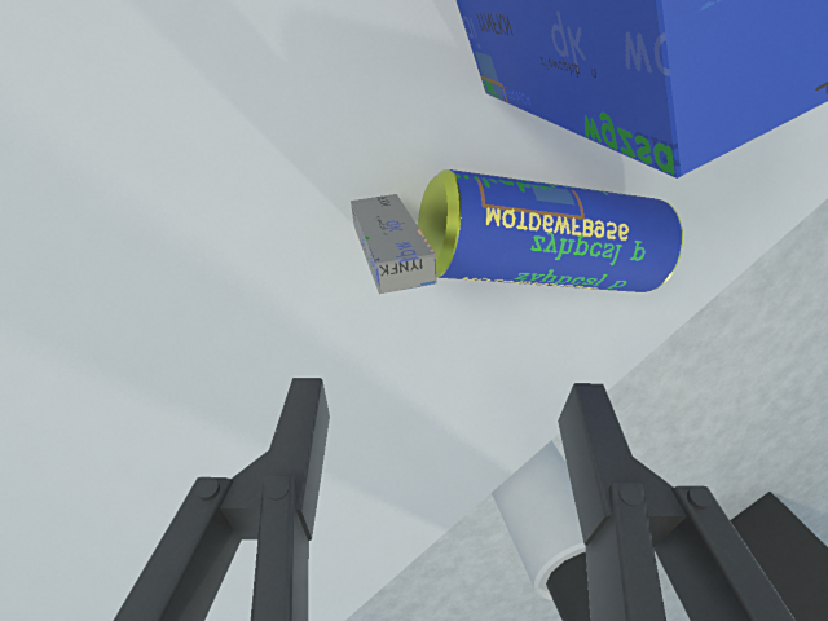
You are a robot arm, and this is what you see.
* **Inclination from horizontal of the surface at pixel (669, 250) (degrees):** 17
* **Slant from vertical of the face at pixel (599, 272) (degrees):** 72
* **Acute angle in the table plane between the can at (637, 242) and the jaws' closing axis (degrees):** 10
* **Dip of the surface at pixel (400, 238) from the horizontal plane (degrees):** 90
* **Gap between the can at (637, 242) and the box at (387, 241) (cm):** 0.9
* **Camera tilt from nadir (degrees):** 34
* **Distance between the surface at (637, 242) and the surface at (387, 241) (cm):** 13.0
